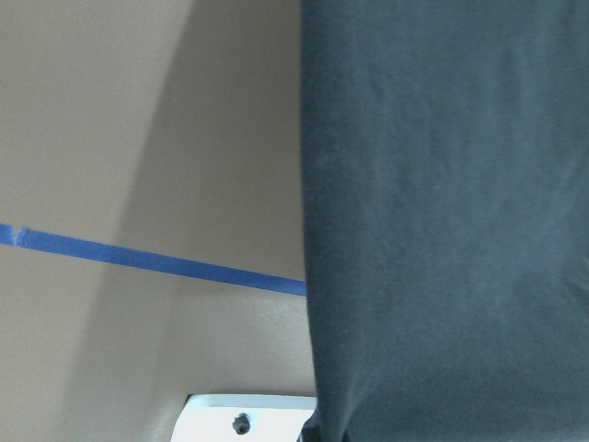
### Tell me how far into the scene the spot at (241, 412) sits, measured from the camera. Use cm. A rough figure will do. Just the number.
28

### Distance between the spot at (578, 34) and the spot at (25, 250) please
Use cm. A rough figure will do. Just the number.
32

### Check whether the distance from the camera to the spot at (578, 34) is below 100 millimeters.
no

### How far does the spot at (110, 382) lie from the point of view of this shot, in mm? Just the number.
252

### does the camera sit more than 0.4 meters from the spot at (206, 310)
no

